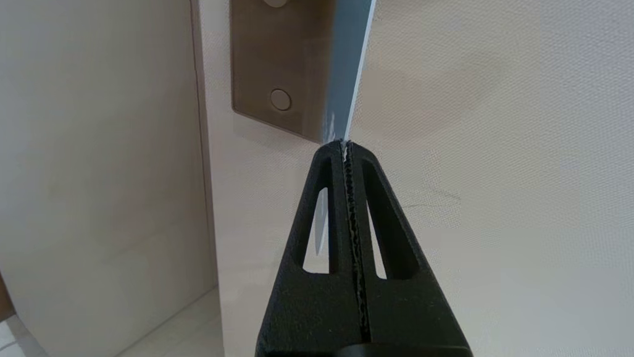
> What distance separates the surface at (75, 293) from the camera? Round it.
73 cm
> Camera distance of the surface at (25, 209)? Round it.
57 cm
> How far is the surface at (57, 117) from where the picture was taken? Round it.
54 cm
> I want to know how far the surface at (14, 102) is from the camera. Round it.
49 cm
